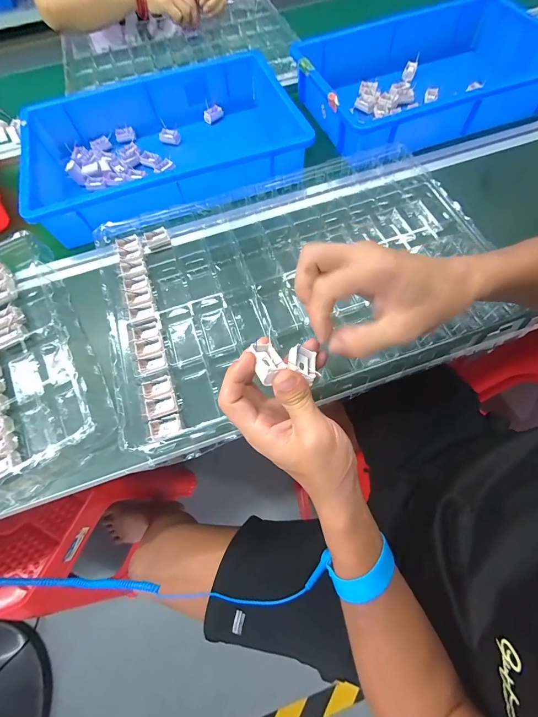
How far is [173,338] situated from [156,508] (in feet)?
2.045

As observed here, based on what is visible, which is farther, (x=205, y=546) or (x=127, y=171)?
(x=127, y=171)

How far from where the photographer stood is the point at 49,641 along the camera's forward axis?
88.0 cm

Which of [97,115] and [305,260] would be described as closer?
[305,260]

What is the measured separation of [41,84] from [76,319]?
709mm

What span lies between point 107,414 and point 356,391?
28.8cm

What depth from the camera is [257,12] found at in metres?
0.775

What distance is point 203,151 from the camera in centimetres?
60.8

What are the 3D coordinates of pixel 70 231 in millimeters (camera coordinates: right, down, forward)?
(-302, -193, 474)

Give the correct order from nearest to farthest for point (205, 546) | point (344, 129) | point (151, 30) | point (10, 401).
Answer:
point (10, 401) < point (205, 546) < point (344, 129) < point (151, 30)

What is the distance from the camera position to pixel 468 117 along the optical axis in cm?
51.1

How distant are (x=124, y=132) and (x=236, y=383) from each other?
0.640 metres

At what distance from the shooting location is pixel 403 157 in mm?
510

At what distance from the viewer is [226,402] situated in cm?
23.9

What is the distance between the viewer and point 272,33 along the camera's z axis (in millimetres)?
713

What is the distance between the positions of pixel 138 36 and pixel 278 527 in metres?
1.184

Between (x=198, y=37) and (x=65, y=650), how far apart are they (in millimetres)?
1661

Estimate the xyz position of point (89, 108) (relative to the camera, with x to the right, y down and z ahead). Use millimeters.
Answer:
(-328, -457, 571)

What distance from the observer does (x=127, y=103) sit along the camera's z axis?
22.75 inches

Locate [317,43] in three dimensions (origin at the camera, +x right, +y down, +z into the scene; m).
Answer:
(0.092, -0.599, 0.594)

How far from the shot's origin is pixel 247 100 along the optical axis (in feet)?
2.022

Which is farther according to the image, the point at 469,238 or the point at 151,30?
the point at 151,30

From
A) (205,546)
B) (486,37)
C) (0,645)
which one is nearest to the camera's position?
(205,546)
